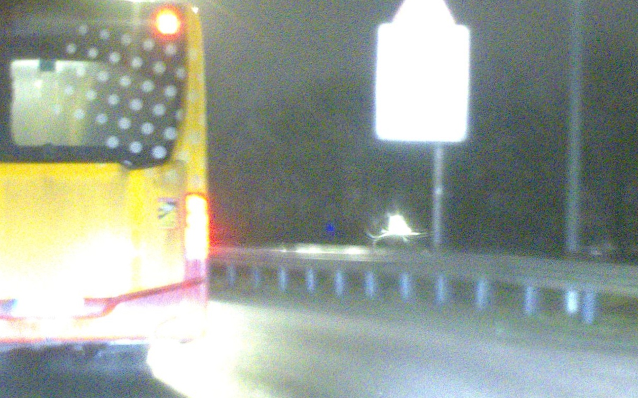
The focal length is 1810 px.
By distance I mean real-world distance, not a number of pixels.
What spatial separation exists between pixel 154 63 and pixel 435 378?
144 inches

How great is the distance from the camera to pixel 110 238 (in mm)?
13388

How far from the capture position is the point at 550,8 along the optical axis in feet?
83.8

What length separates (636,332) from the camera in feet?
58.5

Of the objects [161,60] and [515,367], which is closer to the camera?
[161,60]

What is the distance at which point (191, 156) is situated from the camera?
44.4ft

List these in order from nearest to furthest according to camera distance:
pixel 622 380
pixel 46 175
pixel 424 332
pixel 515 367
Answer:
pixel 46 175 → pixel 622 380 → pixel 515 367 → pixel 424 332

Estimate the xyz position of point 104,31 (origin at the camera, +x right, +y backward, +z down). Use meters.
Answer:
(-1.59, -13.46, -1.23)

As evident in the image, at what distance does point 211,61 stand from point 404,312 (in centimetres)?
915

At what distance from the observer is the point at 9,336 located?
13.2 metres

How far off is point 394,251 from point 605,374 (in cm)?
1033

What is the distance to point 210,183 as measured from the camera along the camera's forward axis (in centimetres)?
1363

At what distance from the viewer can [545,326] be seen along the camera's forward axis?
1910cm

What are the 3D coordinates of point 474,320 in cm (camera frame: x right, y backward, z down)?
(176, -2056, 136)

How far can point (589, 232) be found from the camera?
2211cm

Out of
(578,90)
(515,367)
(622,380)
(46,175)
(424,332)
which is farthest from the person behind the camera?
(578,90)

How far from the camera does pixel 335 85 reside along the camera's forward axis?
25.5 metres

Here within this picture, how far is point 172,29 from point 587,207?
9.71m

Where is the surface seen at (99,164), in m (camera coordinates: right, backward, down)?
(-1.63, -13.41, -0.25)

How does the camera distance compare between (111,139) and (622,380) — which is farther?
(622,380)

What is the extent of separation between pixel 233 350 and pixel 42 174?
194cm

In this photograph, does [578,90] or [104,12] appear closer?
[104,12]

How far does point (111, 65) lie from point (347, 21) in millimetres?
12485
